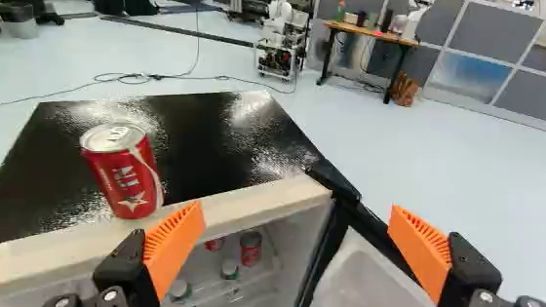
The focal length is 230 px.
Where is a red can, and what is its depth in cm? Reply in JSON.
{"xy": [117, 151], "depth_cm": 27.3}
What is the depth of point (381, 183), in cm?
169.4
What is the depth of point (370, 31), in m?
2.735
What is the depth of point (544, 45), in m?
2.641
